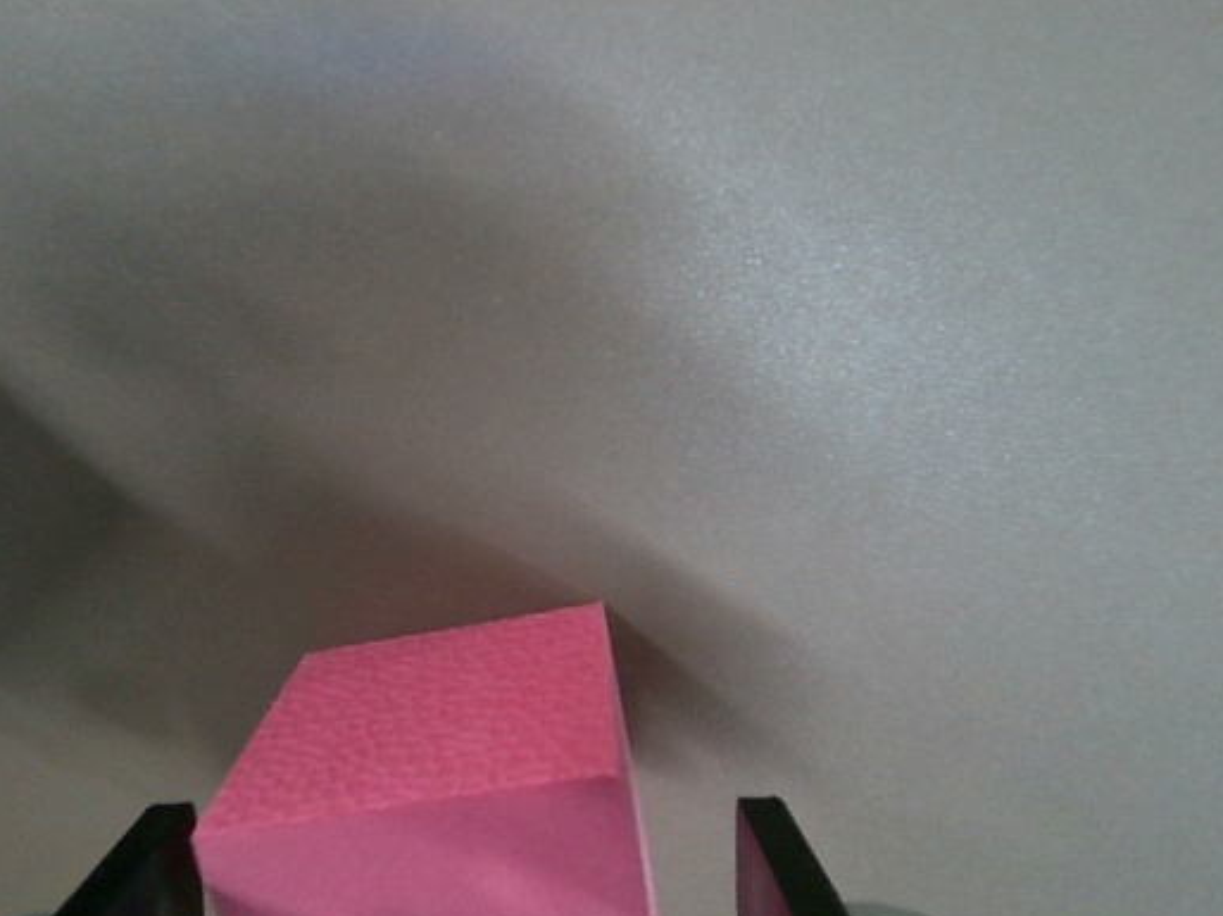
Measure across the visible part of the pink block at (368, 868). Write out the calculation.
Actual size ≈ 5.8 cm
Edge pixels: (211, 895), (638, 822)
Apparent size = √((638 − 211)² + (895 − 822)²) = 433 px
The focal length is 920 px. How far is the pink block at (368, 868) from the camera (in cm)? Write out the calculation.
Distance = focal length × actual size / apparent size = 920 × 5.8 / 433 = 12.3 cm
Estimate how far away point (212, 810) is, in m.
0.126
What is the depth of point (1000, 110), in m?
0.147
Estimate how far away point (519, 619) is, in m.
0.172
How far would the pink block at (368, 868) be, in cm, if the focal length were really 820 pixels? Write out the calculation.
Distance = focal length × actual size / apparent size = 820 × 5.8 / 433 = 11.0 cm
